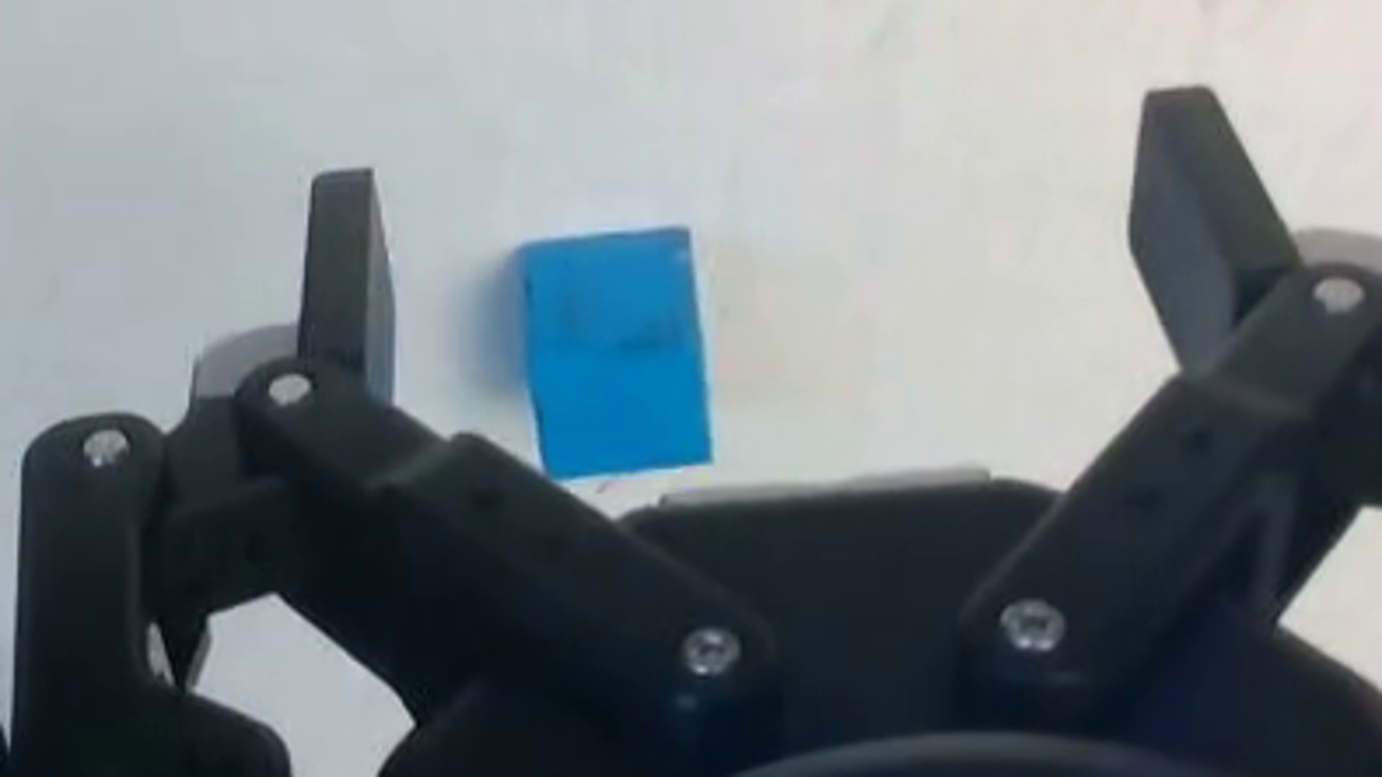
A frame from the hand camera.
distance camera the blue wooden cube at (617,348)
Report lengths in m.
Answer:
0.588
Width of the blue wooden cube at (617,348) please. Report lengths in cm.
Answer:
4.8
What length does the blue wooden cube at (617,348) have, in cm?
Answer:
6.8
